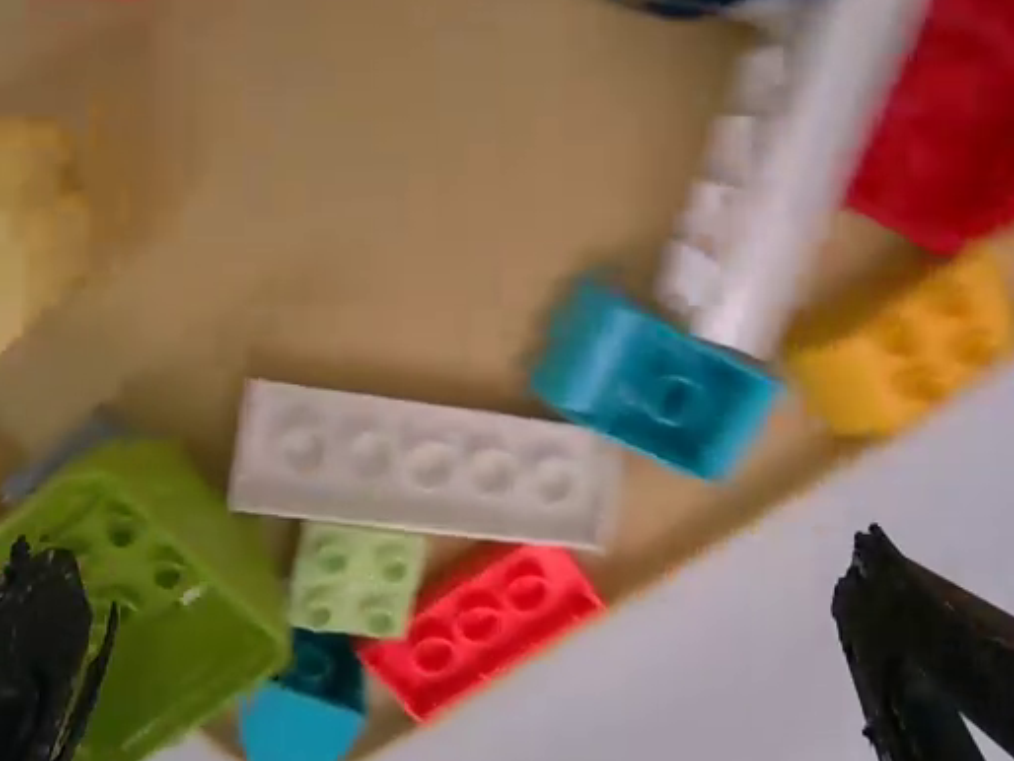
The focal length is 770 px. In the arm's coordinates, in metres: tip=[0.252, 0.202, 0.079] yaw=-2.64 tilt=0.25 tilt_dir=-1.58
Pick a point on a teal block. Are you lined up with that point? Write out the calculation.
Teal block: at (653, 375)
Going straight down, the gripper lands at: (403, 346)
Error right in the image ~ 0.061 m
Error up in the image ~ -0.005 m
Image right, in the arm's axes = (cos(yaw), sin(yaw)) = (cos(-2.64), sin(-2.64)) = (-0.877, -0.481)
Image up, in the arm's axes = (-sin(yaw), cos(yaw)) = (0.481, -0.877)
Move = error right * image right + error up * image up = 0.061 * (-0.877, -0.481) + (-0.005) * (0.481, -0.877) = (-0.056, -0.025) m
Target = tip + move = (0.252, 0.202) + (-0.056, -0.025) = (0.196, 0.177) m
Length of the move = sqrt((-0.056)**2 + (-0.025)**2) = 0.061 m
Lined up (within 0.02 m)? 0.061 >= 0.02, so no
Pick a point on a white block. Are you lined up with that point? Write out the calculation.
White block: at (421, 464)
Going straight down, the gripper lands at: (403, 346)
Error right in the image ~ 0.003 m
Error up in the image ~ -0.028 m
Image right, in the arm's axes = (cos(yaw), sin(yaw)) = (cos(-2.64), sin(-2.64)) = (-0.877, -0.481)
Image up, in the arm's axes = (-sin(yaw), cos(yaw)) = (0.481, -0.877)
Move = error right * image right + error up * image up = 0.003 * (-0.877, -0.481) + (-0.028) * (0.481, -0.877) = (-0.016, 0.023) m
Target = tip + move = (0.252, 0.202) + (-0.016, 0.023) = (0.236, 0.225) m
Length of the move = sqrt((-0.016)**2 + 0.023**2) = 0.028 m
Lined up (within 0.02 m)? 0.028 >= 0.02, so no
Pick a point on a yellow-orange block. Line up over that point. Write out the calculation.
Yellow-orange block: at (910, 349)
Going straight down, the gripper lands at: (403, 346)
Error right in the image ~ 0.130 m
Error up in the image ~ 0.000 m
Image right, in the arm's axes = (cos(yaw), sin(yaw)) = (cos(-2.64), sin(-2.64)) = (-0.877, -0.481)
Image up, in the arm's axes = (-sin(yaw), cos(yaw)) = (0.481, -0.877)
Move = error right * image right + error up * image up = 0.130 * (-0.877, -0.481) + 0.000 * (0.481, -0.877) = (-0.114, -0.063) m
Target = tip + move = (0.252, 0.202) + (-0.114, -0.063) = (0.138, 0.139) m
Length of the move = sqrt((-0.114)**2 + (-0.063)**2) = 0.130 m
Already lined up (within 0.02 m)? 0.130 >= 0.02, so no
